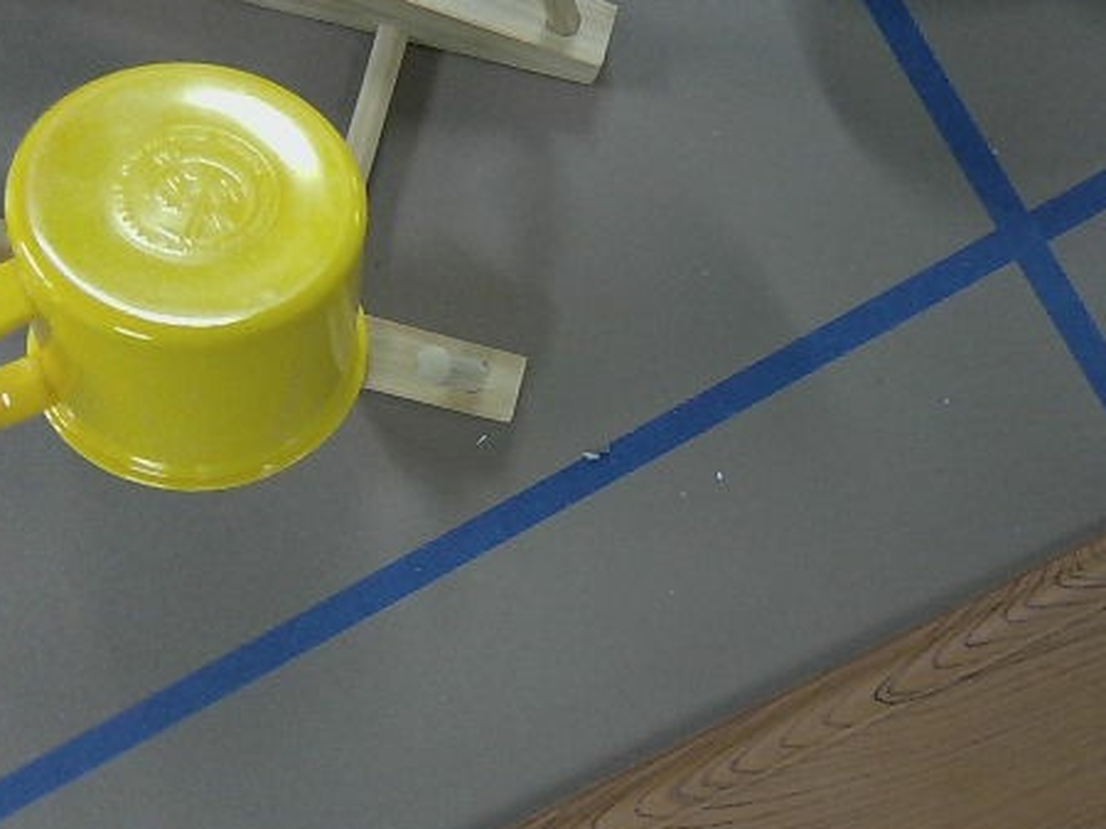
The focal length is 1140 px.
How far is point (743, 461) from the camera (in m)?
0.316
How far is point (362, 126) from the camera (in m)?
0.320
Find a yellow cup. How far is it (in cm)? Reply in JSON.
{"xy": [178, 279], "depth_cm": 21.4}
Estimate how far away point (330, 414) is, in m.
0.270
